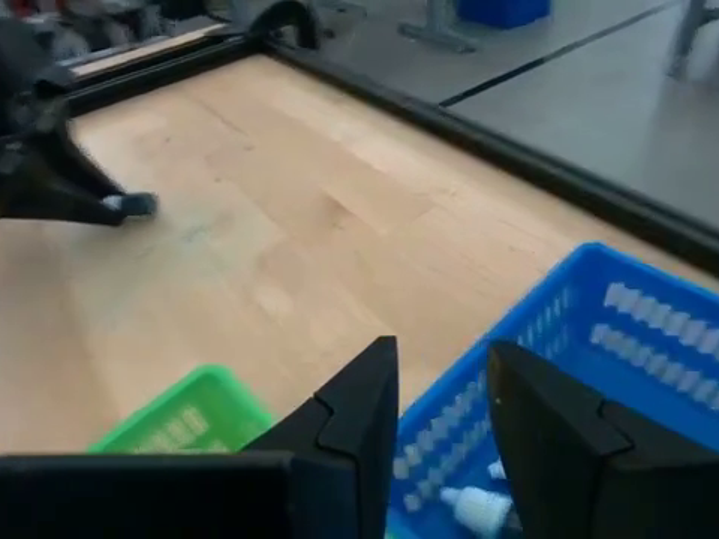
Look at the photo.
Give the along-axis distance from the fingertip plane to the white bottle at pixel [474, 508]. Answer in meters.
About 0.045 meters.
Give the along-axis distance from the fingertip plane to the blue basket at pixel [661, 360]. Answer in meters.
About 0.095 meters.
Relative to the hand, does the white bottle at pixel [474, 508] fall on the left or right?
Right.
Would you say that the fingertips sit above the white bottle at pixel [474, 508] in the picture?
Yes.
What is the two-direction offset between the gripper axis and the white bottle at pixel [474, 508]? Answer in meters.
Right: 0.020 meters, down: 0.093 meters.
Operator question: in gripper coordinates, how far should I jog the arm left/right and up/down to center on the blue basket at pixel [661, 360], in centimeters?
Right: 11.0 centimeters, down: 5.8 centimeters.
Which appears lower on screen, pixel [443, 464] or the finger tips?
Pixel [443, 464].
